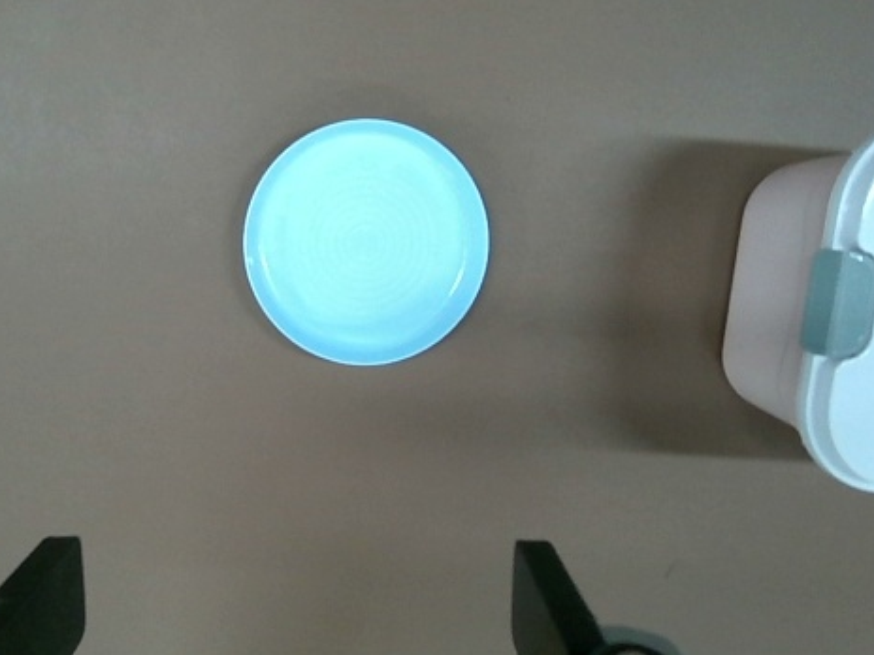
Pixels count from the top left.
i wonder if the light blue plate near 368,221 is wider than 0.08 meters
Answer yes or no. Yes
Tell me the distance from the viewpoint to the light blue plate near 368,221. 56 centimeters
